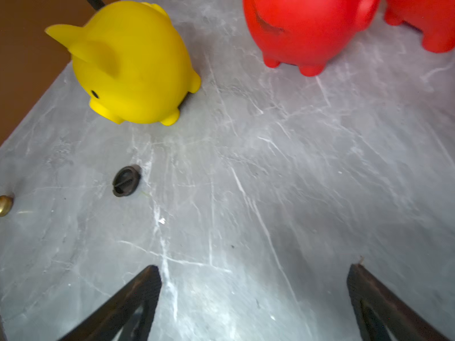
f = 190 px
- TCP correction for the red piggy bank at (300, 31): right: 36 millimeters, then up: 110 millimeters
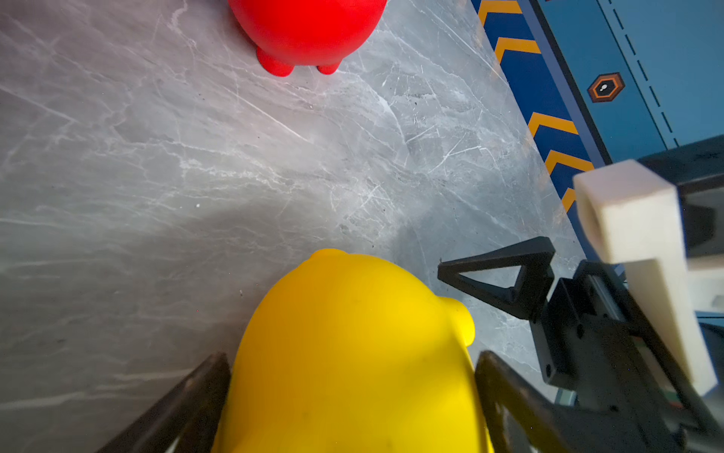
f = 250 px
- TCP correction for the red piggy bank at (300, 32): left: 32 millimeters, then up: 115 millimeters
